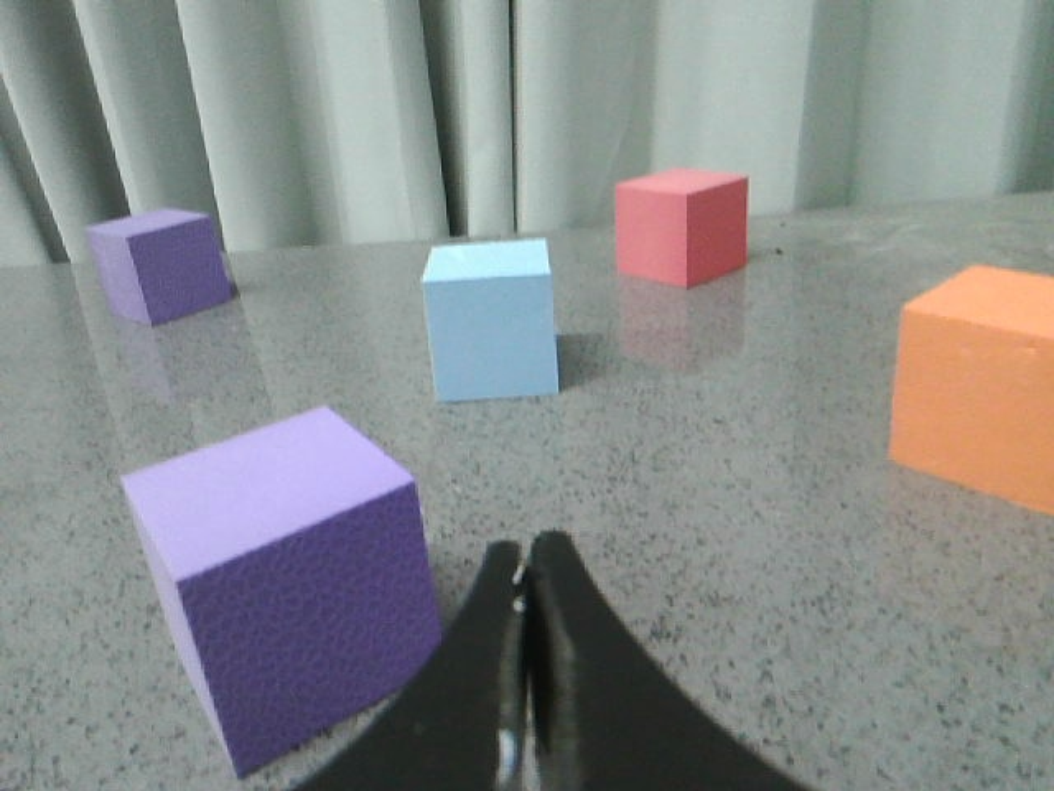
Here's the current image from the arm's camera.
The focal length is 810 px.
To pick up the pale blue block located at (488, 289), how wide is it across? Answer in inches. Leave out the unit.
2.3
Which is nearer to the camera, would you say: the orange block located at (975, 358) or the pale blue block located at (488, 289)?
orange block
Need to know how long the pale blue block located at (488, 289) is before moving on. Answer in inches. Leave out the unit.
3.2
